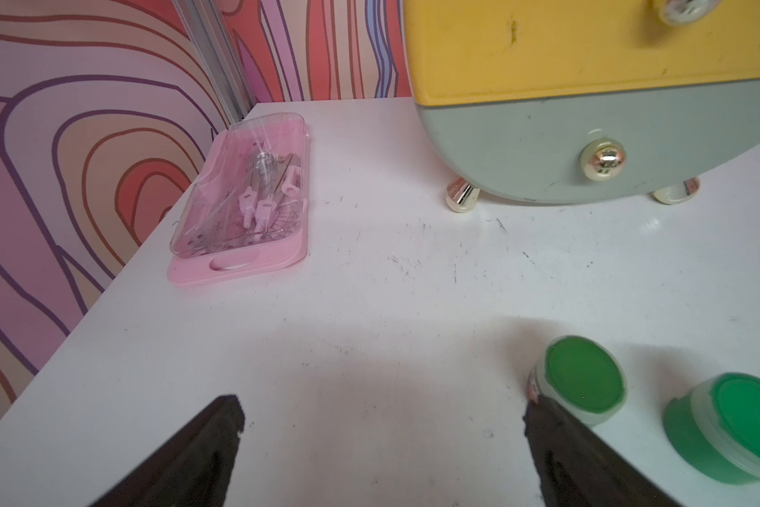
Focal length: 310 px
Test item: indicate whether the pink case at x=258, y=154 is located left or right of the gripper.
Left.

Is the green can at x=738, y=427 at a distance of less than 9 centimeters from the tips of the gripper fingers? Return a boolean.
False

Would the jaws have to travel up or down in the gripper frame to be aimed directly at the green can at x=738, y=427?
Down.

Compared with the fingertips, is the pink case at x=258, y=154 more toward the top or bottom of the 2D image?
Top.

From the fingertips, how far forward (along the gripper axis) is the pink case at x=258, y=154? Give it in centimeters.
26.8 centimeters.

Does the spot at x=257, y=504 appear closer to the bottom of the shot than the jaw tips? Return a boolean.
True.

